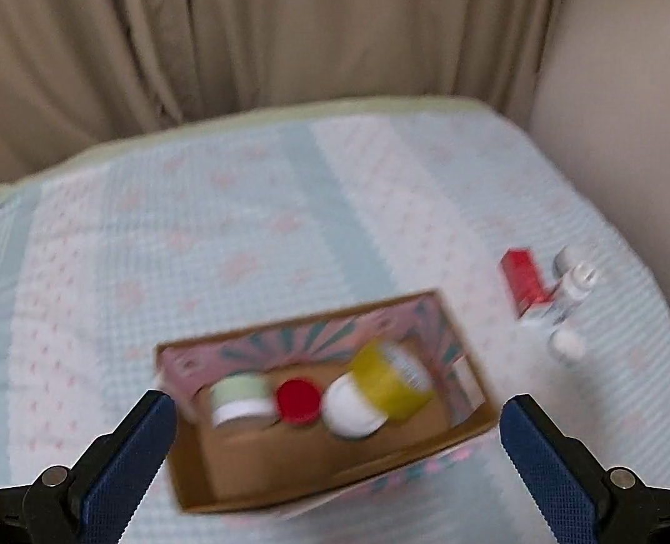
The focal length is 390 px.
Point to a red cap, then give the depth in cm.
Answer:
(298, 400), 42.0 cm

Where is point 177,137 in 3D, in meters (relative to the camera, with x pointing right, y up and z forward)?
(-0.363, 0.314, 0.803)

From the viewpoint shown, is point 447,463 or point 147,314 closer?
point 447,463

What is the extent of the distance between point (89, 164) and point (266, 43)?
0.490 metres

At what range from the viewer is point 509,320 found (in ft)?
1.804

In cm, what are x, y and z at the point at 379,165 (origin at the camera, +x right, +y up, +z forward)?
(9.0, 22.1, 77.7)

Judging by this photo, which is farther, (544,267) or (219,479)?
(544,267)

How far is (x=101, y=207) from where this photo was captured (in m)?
0.674

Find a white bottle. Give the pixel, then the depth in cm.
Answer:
(578, 286), 47.3 cm

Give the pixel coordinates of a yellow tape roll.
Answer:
(390, 383)

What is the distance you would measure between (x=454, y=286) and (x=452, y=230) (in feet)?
0.425

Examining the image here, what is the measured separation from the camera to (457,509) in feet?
1.218

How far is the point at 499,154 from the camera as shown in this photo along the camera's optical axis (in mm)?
821

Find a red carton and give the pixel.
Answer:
(525, 280)

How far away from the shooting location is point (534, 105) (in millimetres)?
943

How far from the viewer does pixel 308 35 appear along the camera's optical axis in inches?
28.85

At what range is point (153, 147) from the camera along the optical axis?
781 mm

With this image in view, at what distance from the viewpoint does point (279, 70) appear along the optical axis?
789 mm

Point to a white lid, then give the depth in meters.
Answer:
(354,414), 0.395 meters

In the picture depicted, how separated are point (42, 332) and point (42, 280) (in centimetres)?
11.9

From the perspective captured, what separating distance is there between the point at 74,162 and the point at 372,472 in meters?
0.908

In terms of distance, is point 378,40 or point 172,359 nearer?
point 172,359

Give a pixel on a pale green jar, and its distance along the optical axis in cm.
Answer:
[240, 398], 39.0 cm
